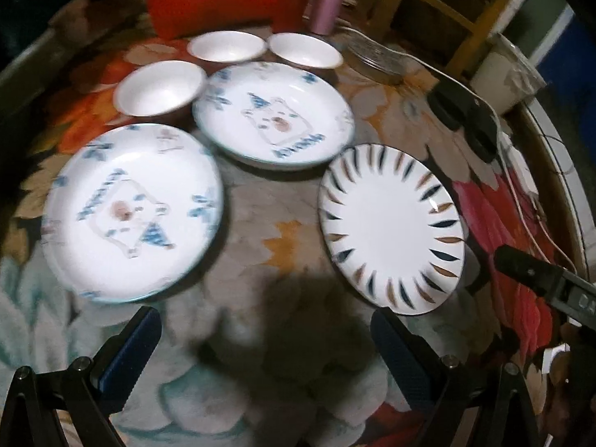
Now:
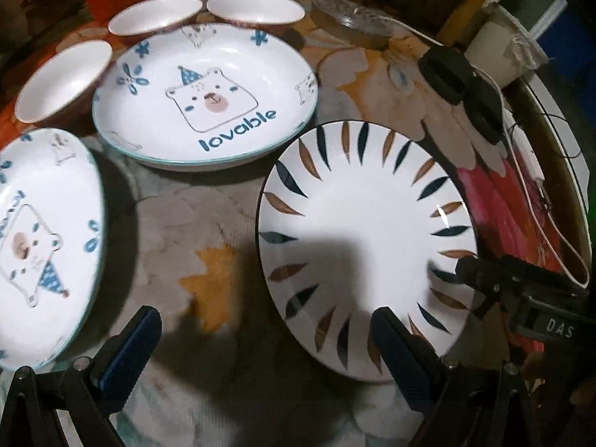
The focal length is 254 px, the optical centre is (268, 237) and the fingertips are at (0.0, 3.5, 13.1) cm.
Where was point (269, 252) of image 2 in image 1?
[326, 225]
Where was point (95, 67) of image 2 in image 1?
[185, 83]
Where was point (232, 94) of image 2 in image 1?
[292, 119]
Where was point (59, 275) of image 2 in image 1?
[164, 233]
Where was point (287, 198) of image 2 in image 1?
[334, 193]
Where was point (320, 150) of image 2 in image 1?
[354, 163]
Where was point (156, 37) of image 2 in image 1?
[234, 68]
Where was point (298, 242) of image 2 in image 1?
[340, 221]
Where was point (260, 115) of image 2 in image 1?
[313, 137]
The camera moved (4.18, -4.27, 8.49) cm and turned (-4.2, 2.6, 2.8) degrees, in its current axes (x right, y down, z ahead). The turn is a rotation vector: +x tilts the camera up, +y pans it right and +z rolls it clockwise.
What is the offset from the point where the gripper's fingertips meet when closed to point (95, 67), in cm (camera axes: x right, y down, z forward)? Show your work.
Match in image 1: (185, 83)
Lens distortion: too large to triangulate
Depth: about 16.0 cm
Right of the camera: about -16.8 cm
Down from the camera: about -16.5 cm
Offset = (right, down, depth) - fingertips = (-16.8, -16.5, 16.0) - (0.0, 3.5, 13.1) = (-16.8, -20.0, 2.9) cm
Between the fingers? no
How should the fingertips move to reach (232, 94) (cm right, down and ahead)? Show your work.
Match in image 1: (292, 119)
Lens distortion: too large to triangulate
Depth: about 20.0 cm
Right of the camera: about -3.3 cm
Down from the camera: about -12.8 cm
Offset = (right, down, depth) - fingertips = (-3.3, -12.8, 20.0) - (0.0, 3.5, 13.1) = (-3.3, -16.3, 6.9) cm
Between the fingers? no
